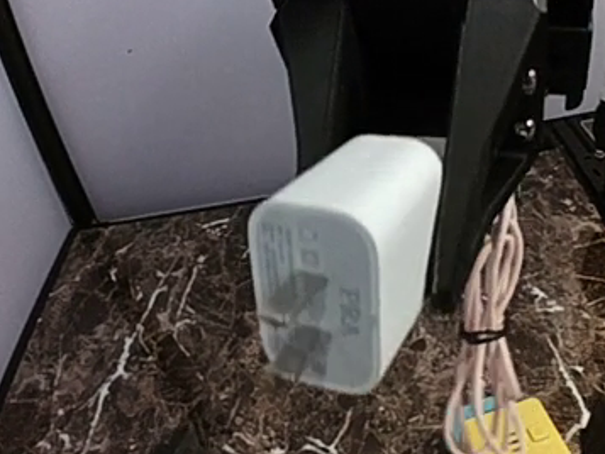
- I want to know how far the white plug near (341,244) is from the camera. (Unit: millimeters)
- The camera is 101 mm from the white plug near (341,244).
